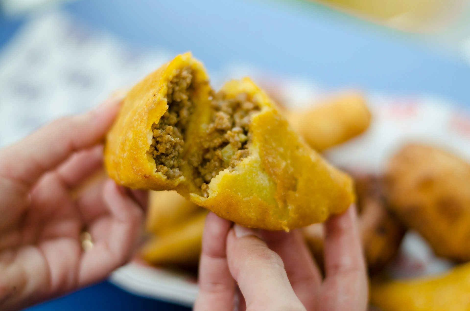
Query: Longest visible extent of the golden brown pastry near x=221, y=150?
Result: 10.5 cm.
Query: How wide do my fingers need to spread to hold the golden brown pastry near x=221, y=150?
Result: Around 5.7 cm across.
